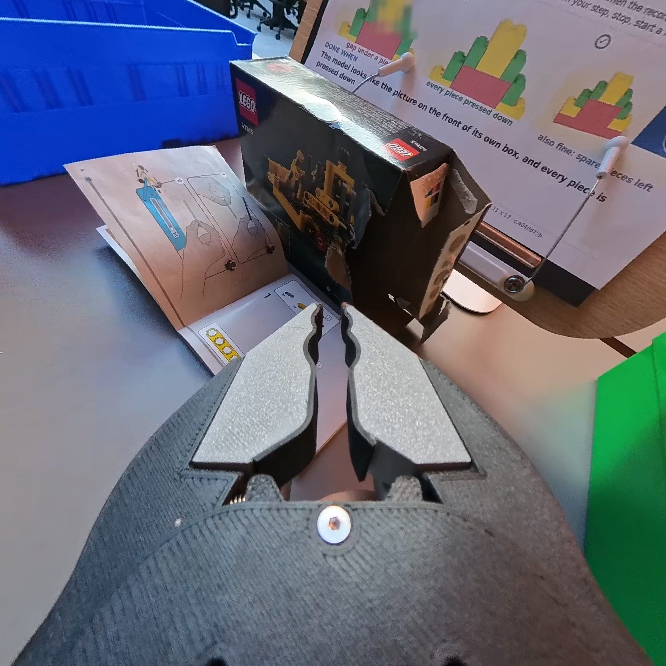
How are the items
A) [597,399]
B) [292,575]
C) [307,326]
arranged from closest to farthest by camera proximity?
[292,575] < [307,326] < [597,399]

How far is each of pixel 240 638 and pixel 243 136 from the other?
0.250 m

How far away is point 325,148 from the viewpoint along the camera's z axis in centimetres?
15.5

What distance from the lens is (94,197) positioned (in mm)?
169

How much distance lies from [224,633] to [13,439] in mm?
175

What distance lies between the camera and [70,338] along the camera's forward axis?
0.569ft

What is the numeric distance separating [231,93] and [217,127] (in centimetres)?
4.0

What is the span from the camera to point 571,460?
0.646 feet

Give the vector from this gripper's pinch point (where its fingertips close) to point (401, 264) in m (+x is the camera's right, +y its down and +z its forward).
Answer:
(0.041, -0.026, 0.011)

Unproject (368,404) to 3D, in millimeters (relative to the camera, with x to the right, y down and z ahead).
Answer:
(10, 20, 79)

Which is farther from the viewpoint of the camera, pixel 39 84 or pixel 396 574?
pixel 39 84

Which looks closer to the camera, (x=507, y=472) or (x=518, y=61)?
(x=507, y=472)

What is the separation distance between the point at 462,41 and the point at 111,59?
0.905 ft

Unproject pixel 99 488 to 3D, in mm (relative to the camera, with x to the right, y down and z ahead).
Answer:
(-112, 75, 134)

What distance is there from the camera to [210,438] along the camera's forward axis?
0.069 m

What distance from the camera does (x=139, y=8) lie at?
0.366m

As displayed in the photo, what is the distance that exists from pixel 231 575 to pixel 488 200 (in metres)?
0.158

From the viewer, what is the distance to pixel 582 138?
0.549ft

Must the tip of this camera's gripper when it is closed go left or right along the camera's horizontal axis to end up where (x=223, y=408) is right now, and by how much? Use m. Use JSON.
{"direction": "left", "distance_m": 0.030}

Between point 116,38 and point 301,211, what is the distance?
0.704 ft

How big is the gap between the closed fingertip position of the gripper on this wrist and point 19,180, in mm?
306

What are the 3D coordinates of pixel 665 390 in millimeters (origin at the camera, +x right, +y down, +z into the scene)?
(210, 36, 177)

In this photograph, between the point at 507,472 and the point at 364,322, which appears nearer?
the point at 507,472

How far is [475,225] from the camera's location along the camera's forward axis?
13.8 cm

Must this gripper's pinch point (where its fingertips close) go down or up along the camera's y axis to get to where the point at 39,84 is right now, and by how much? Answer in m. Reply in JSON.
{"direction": "up", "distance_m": 0.174}

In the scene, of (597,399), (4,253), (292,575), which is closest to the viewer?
(292,575)

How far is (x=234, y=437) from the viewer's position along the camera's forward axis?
69 millimetres
